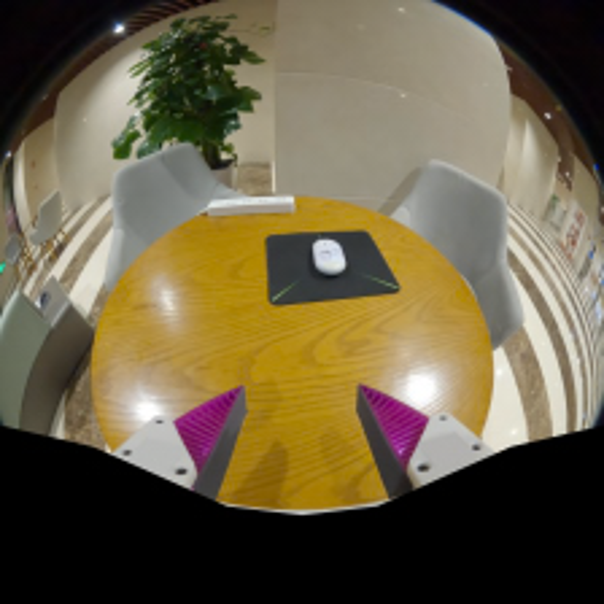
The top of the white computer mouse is 2.8 centimeters above the table.
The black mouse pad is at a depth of 46.6 centimeters.
